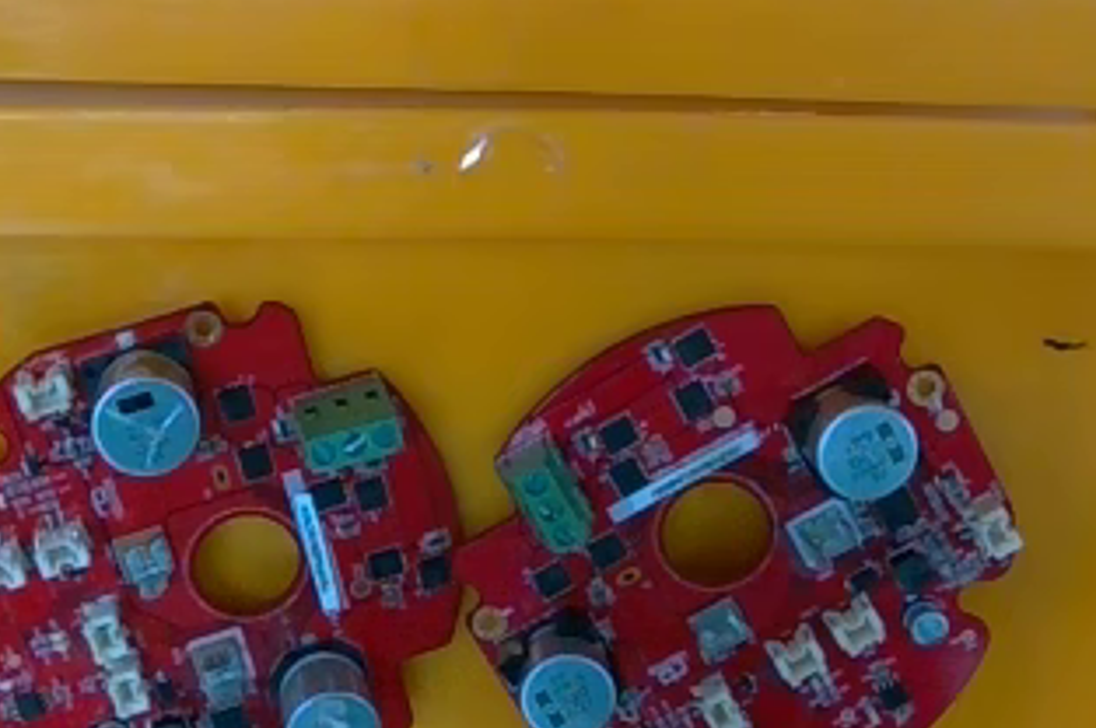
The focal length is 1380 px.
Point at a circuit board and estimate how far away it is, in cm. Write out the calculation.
Pixel: (873, 495)
Edges: (502, 679), (978, 441)
Apparent span = sqrt((978 - 502)^2 + (679 - 441)^2) = 532 px
Actual span: about 9.1 cm
Distance from the camera = focal length * actual span / apparent span = 1380 * 9.1 / 532 = 23.6 cm
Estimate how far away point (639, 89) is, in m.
0.152
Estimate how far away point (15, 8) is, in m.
0.146
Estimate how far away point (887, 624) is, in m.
0.239
